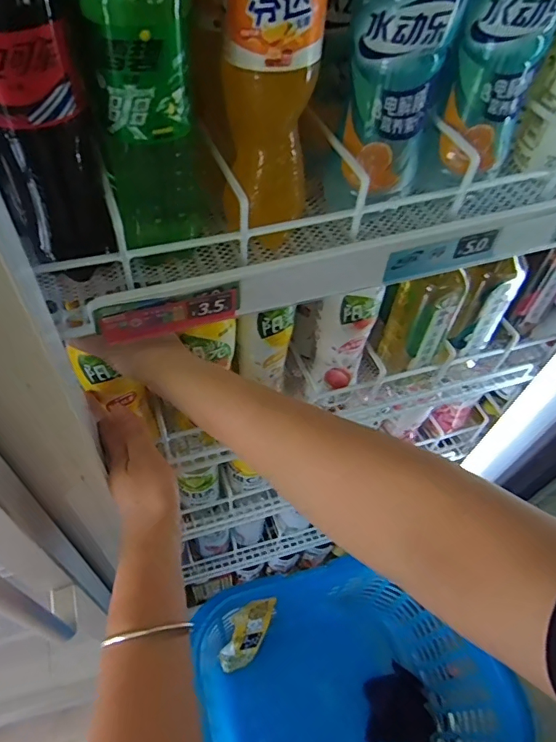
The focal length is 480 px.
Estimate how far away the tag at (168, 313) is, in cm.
35.5
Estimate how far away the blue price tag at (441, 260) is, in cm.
39.0
